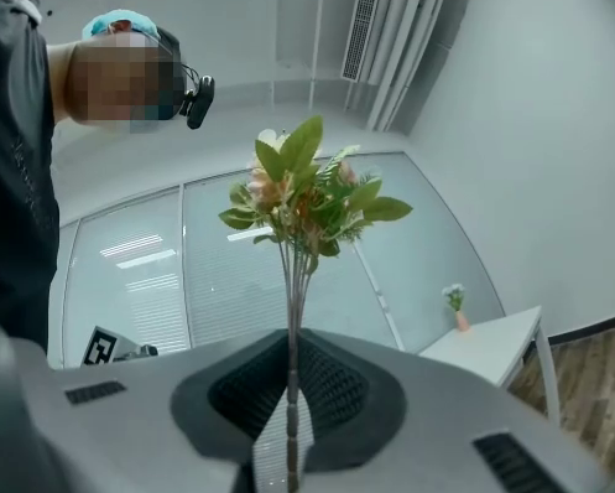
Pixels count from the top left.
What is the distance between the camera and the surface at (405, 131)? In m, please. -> 1.990 m.
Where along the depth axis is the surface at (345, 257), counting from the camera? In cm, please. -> 116.9 cm.
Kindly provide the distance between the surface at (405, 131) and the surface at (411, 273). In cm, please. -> 185.7 cm.
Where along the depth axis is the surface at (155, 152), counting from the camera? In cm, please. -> 131.9 cm.
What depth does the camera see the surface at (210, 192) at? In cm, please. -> 123.8 cm.
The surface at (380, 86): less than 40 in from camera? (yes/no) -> No.
